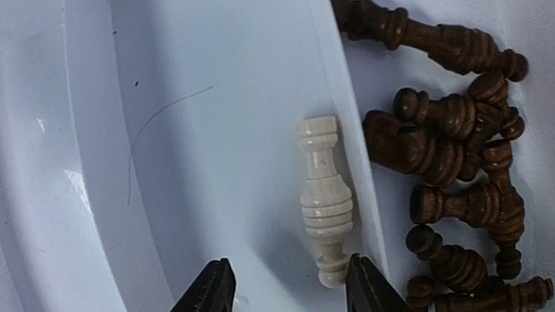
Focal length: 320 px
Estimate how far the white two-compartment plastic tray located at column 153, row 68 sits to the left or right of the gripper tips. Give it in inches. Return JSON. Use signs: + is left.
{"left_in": 2.0}
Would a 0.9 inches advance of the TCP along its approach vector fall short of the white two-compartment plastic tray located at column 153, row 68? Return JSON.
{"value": true}
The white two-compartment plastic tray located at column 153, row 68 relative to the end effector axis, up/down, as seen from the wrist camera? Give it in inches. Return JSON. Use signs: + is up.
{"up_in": 2.1}
